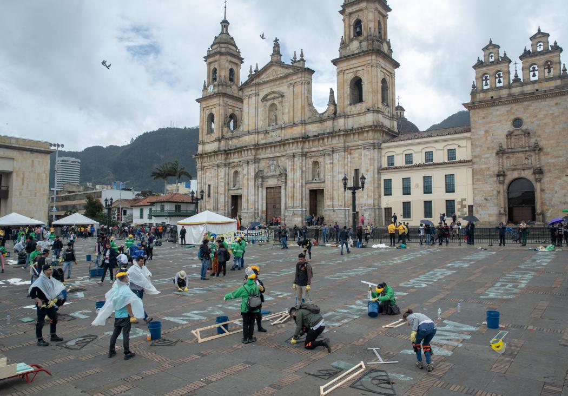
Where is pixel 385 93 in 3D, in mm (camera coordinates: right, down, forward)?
(11120, -11416, 43594)

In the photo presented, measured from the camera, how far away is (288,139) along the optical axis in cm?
4603

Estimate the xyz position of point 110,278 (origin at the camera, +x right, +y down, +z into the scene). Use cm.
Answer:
(-716, 330, 1636)

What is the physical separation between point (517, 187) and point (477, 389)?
32329 millimetres

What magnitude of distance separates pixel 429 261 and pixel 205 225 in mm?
17193

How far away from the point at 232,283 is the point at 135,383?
8463mm

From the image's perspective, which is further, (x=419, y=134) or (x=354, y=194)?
(x=419, y=134)

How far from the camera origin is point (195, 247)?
3147 cm

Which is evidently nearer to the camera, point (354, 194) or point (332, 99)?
point (354, 194)

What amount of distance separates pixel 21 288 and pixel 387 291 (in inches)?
503

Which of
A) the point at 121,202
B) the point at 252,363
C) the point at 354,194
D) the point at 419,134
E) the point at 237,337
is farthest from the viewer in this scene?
the point at 121,202

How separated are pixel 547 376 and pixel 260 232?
29.9 meters

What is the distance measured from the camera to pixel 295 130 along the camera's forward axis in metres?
46.0

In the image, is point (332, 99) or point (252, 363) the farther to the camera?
point (332, 99)

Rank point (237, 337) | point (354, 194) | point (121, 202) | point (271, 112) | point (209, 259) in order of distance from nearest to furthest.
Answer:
point (237, 337) → point (209, 259) → point (354, 194) → point (271, 112) → point (121, 202)

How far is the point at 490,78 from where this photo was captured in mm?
34500

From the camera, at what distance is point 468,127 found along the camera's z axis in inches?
1425

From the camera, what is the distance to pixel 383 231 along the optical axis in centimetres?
3428

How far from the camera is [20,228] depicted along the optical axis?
130 feet

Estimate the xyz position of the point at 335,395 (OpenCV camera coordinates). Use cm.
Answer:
(72, 277, 557)

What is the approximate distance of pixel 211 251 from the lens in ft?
55.6

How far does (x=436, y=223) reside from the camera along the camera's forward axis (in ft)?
120

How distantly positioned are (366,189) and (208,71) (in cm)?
3111
